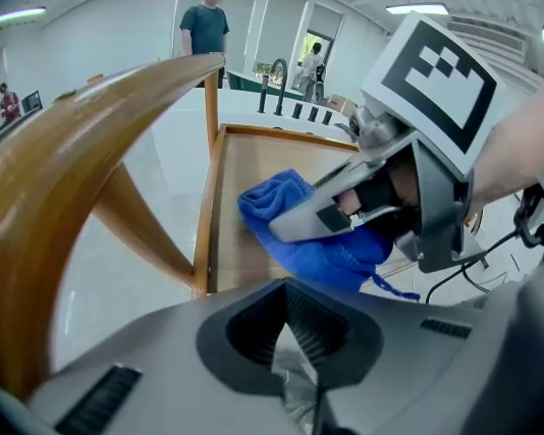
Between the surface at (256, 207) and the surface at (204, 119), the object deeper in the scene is the surface at (204, 119).
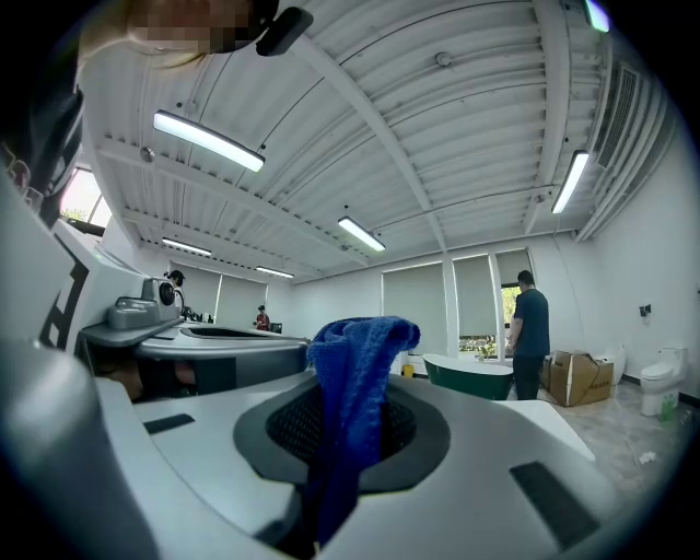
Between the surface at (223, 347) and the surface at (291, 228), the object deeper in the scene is the surface at (291, 228).
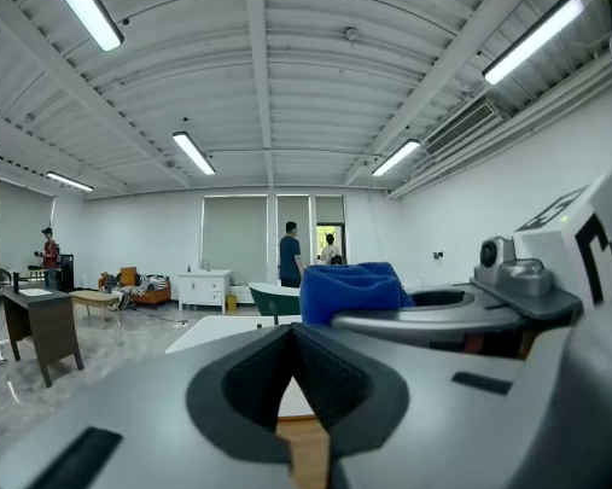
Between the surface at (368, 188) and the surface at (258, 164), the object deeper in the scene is the surface at (368, 188).
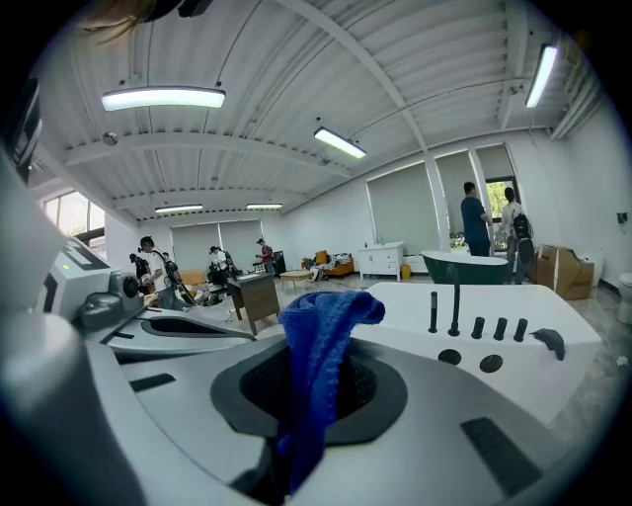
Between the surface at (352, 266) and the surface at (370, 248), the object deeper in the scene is the surface at (352, 266).
